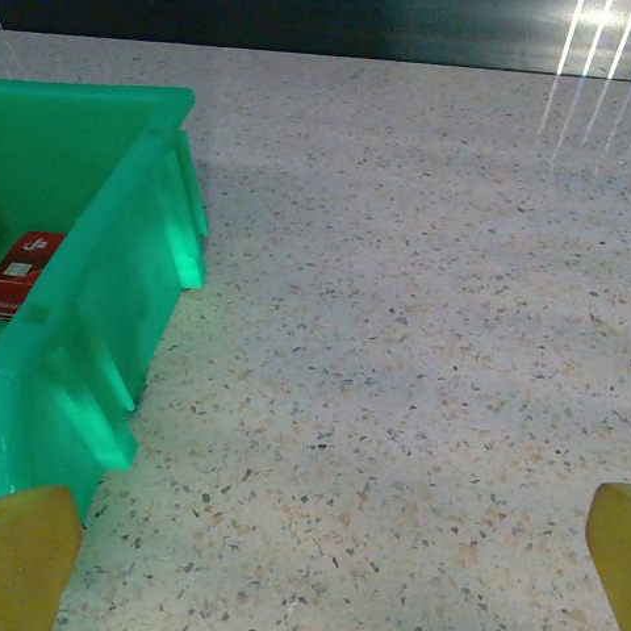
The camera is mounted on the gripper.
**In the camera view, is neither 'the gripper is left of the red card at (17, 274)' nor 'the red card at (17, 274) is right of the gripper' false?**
No

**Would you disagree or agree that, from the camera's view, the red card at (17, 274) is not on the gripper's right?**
Agree

